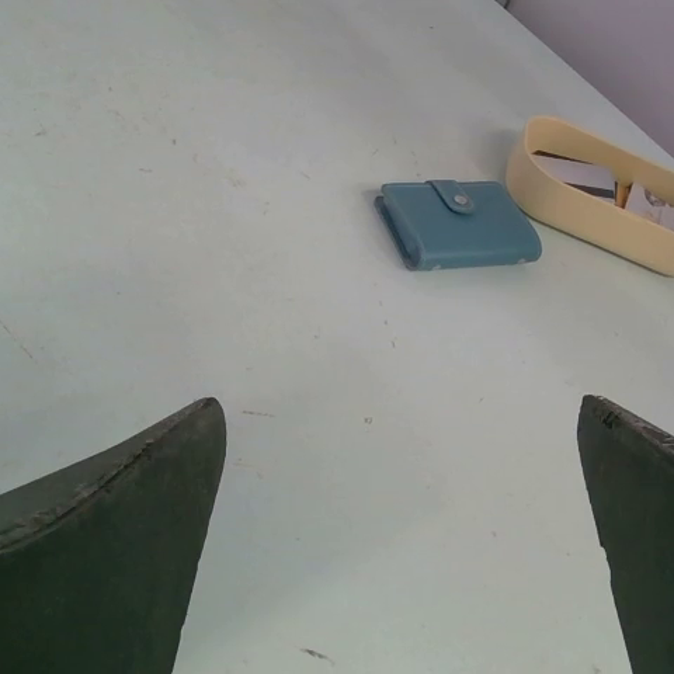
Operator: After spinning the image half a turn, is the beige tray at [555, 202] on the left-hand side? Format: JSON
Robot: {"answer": "yes"}
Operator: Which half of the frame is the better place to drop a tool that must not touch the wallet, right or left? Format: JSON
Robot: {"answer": "left"}
